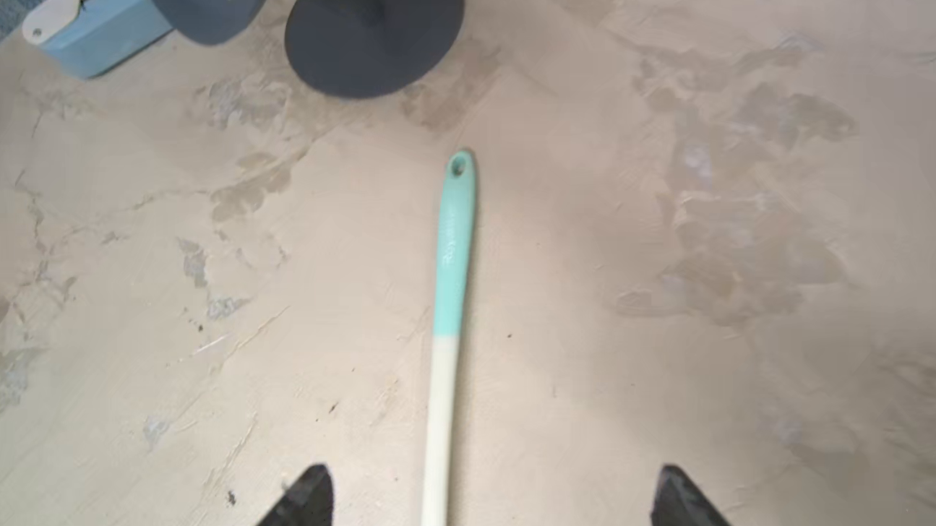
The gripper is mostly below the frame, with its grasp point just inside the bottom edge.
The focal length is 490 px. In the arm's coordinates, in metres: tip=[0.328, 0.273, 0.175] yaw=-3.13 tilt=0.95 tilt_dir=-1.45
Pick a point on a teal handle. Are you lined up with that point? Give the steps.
Teal handle: at (460, 180)
Going straight down, the gripper lands at: (545, 500)
Error right in the picture ≈ -0.044 m
Error up in the picture ≈ 0.159 m
Picture right, in the arm's axes = (cos(yaw), sin(yaw)) = (cos(-3.13), sin(-3.13)) = (-1.000, -0.012)
Picture up, in the arm's axes = (-sin(yaw), cos(yaw)) = (0.012, -1.000)
Move = error right × picture right + error up × picture up = -0.044 × (-1.000, -0.012) + 0.159 × (0.012, -1.000) = (0.046, -0.158) m
Goal = tip + move = (0.328, 0.273) + (0.046, -0.158) = (0.374, 0.115) m
Distance to move = √(0.046² + (-0.158)²) = 0.165 m
Lined up (within 0.02 m)? 0.165 ≥ 0.02, so no
